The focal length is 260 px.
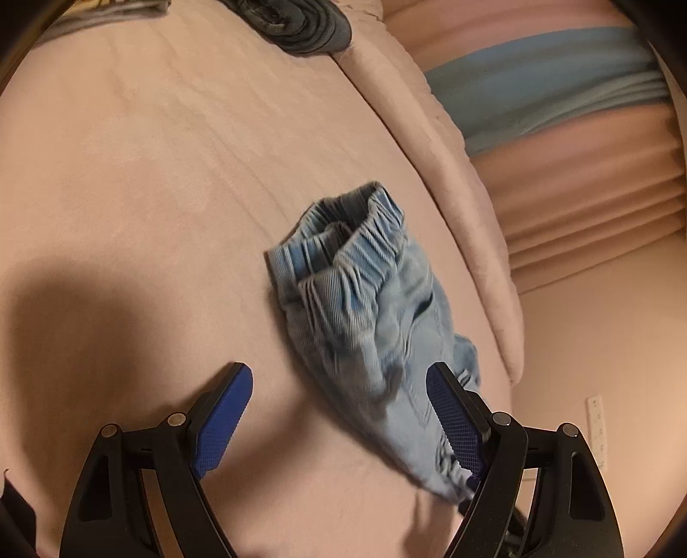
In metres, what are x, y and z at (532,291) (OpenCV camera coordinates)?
(1.252, -0.020, 1.424)

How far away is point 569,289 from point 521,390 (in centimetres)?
73.6

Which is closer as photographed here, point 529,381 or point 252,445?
point 252,445

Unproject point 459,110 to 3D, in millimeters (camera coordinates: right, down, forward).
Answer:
(537, -843, 916)

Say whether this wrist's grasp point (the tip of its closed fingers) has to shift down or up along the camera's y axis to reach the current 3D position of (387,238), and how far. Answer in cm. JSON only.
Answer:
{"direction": "up", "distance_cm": 6.5}

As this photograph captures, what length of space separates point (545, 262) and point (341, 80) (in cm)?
157.8

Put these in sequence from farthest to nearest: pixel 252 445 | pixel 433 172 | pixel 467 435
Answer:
pixel 433 172, pixel 252 445, pixel 467 435

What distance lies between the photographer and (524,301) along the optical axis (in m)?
1.413

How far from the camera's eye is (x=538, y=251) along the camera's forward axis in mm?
1245

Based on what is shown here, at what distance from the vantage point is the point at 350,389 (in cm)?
12.9

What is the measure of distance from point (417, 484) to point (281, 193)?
26.6cm

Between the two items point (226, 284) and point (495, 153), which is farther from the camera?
point (495, 153)

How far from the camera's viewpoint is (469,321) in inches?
18.79

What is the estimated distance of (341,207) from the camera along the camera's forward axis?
0.553ft

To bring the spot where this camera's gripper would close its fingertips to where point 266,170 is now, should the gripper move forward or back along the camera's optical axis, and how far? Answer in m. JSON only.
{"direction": "forward", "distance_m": 0.027}

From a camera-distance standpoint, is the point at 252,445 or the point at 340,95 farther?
the point at 340,95

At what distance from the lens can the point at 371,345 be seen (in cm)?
12.2

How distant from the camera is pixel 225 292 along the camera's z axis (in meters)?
0.115

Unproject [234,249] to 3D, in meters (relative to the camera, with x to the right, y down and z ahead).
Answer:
(-0.054, -0.023, 0.125)

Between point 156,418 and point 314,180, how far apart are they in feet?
0.634

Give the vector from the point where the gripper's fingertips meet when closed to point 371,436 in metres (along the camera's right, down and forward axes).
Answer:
(0.018, 0.054, 0.017)

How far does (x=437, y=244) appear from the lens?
43.4cm

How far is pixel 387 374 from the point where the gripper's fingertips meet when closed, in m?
0.025

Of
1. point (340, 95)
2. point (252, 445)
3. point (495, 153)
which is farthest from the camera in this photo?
point (495, 153)

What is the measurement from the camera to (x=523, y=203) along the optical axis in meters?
1.097

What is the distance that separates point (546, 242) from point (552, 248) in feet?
0.202

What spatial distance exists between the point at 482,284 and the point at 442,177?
297 millimetres
